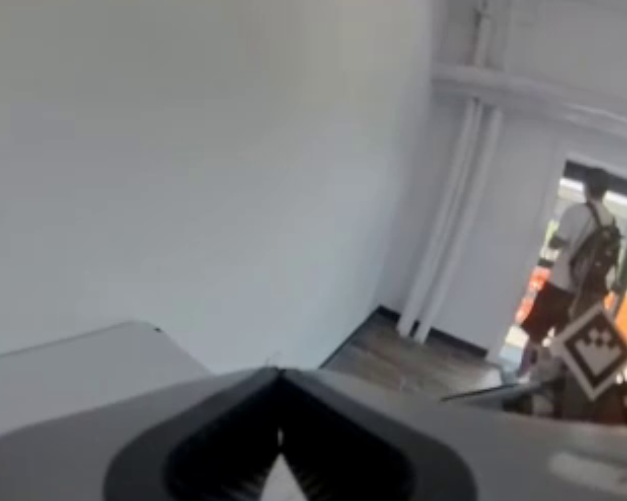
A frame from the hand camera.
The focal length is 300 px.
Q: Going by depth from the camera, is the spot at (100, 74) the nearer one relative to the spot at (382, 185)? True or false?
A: true
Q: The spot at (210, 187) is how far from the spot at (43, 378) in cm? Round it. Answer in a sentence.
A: I get 38 cm.
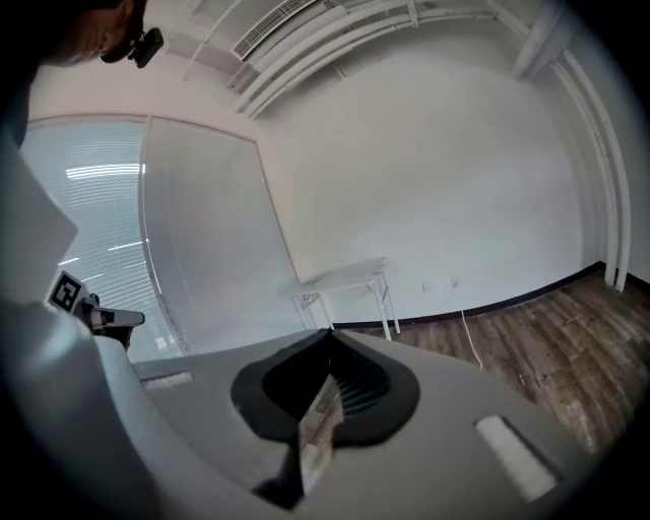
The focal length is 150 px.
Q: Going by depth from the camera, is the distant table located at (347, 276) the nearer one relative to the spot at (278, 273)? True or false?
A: true
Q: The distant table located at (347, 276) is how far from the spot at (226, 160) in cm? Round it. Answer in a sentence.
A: I get 133 cm.
